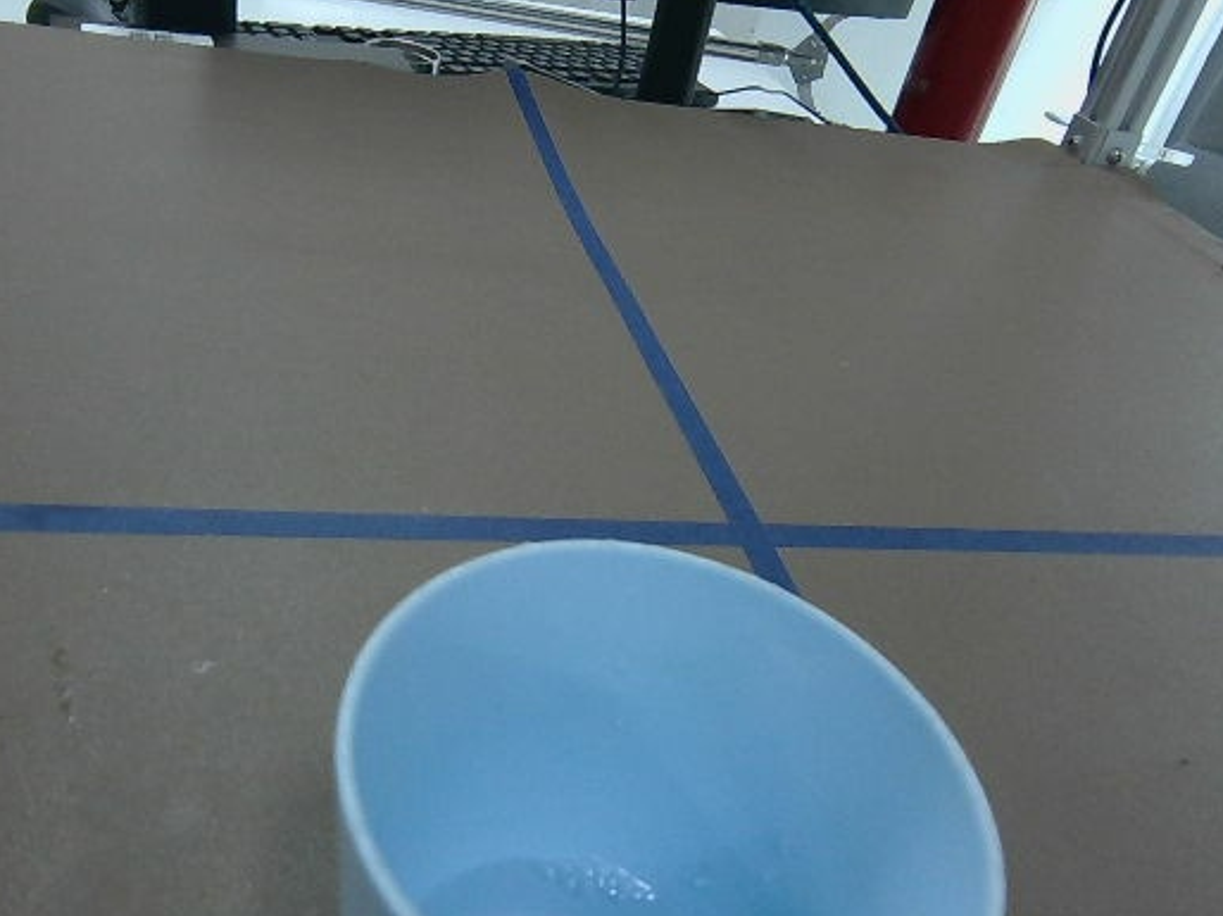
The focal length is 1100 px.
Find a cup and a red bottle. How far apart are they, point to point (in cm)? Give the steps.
Cup: at (662, 848), depth: about 17.7 cm
Red bottle: at (988, 3), depth: about 72.0 cm
Offset across the image: about 46.7 cm
Depth offset = 72.0 - 17.7 = 54.3 cm
Total distance = sqrt(offset across the image^2 + depth offset^2) = sqrt(46.7^2 + 54.3^2) = 71.6 cm
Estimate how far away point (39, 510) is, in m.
0.266
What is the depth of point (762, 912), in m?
0.164
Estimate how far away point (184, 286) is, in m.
0.369
